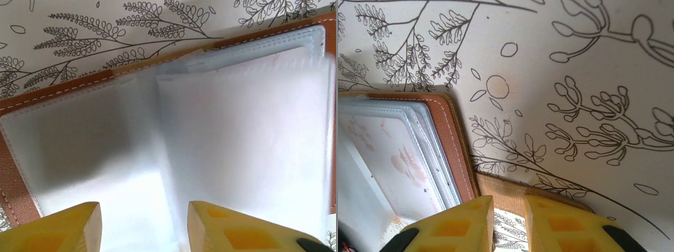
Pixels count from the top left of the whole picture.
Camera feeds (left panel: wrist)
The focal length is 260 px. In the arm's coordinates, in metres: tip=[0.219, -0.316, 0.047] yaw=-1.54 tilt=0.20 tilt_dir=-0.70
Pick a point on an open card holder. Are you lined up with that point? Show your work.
Open card holder: pixel (172, 136)
Going straight down, the gripper lands at: (136, 174)
Error right in the image ≈ 0.017 m
Error up in the image ≈ 0.017 m
Image right, in the arm's axes = (cos(yaw), sin(yaw)) = (cos(-1.54), sin(-1.54)) = (0.031, -1.000)
Image up, in the arm's axes = (-sin(yaw), cos(yaw)) = (1.000, 0.031)
Move = error right * image right + error up * image up = 0.017 * (0.031, -1.000) + 0.017 * (1.000, 0.031) = (0.018, -0.016) m
Goal = tip + move = (0.219, -0.316) + (0.018, -0.016) = (0.237, -0.332) m
Length of the move = sqrt(0.018^2 + (-0.016)^2) = 0.024 m
Lined up (within 0.02 m)? 0.024 >= 0.02, so no
